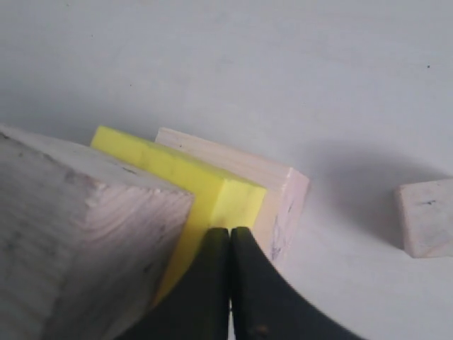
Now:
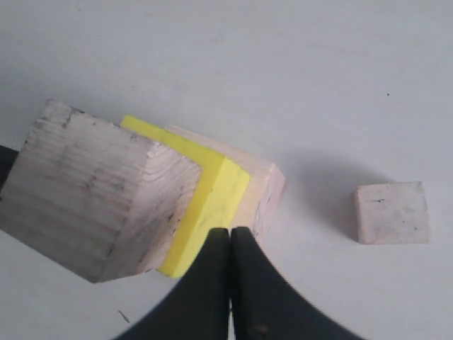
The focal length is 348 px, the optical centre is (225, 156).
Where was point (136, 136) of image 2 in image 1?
[73, 175]
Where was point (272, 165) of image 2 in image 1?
[290, 169]
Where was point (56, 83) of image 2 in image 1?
[55, 87]
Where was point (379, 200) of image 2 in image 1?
[429, 202]
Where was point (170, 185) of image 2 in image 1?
[139, 231]
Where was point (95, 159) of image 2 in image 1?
[20, 209]
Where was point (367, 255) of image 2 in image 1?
[416, 266]
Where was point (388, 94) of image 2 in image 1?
[431, 67]
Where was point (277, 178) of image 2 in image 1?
[299, 182]
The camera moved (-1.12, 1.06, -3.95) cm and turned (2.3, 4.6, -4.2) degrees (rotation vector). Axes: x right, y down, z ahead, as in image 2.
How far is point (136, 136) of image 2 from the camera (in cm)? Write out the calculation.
Same point in image 1: (73, 175)
Lens distortion: small
Without the rotation = (73, 175) rotated by (-2.3, -4.6, 4.2) degrees = (36, 177)
Parallax in x = 36 - 136 = -100 px
Pixels from centre = 36 - 225 = -189 px
Depth = (focal length · move right - pixels from centre · move ahead) / parallax = (348 · (-1.12) - (-189) · (-3.95)) / (-100) = (-389.76 - 746.55) / (-100) = -1136.31 / (-100) = 11.4 cm
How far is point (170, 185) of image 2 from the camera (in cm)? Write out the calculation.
Same point in image 1: (139, 231)
Lens distortion: small
Without the rotation = (139, 231) rotated by (-2.3, -4.6, 4.2) degrees = (102, 240)
Parallax in x = 102 - 170 = -68 px
Pixels from centre = 102 - 225 = -123 px
Depth = (focal length · move right - pixels from centre · move ahead) / parallax = (348 · (-1.12) - (-123) · (-3.95)) / (-68) = (-389.76 - 485.85) / (-68) = -875.61 / (-68) = 12.9 cm
